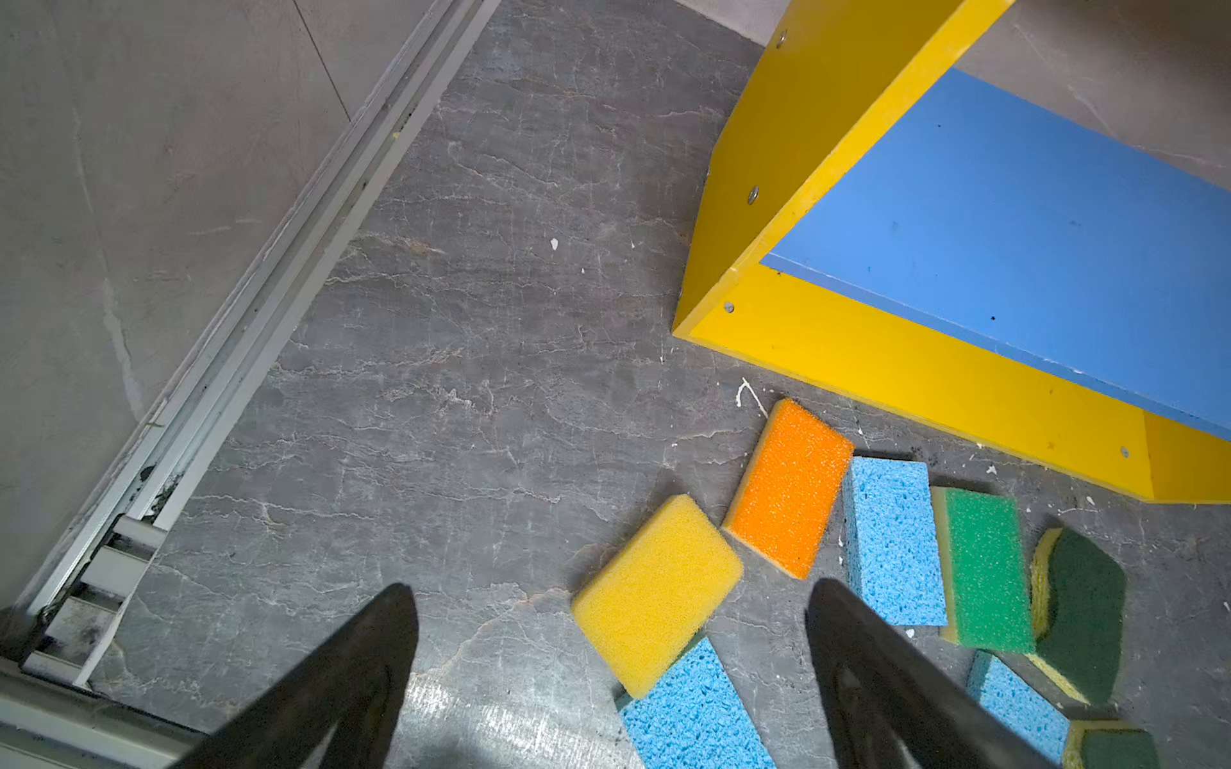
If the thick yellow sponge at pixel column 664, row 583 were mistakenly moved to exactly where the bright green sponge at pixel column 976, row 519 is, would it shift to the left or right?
right
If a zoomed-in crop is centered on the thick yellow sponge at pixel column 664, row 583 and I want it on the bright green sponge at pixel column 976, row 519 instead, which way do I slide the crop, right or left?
right
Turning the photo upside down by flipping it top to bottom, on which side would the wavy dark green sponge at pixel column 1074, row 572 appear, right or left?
right
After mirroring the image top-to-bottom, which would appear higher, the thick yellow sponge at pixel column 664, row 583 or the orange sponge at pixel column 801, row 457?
the thick yellow sponge
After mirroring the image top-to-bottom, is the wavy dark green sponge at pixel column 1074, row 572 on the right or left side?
right
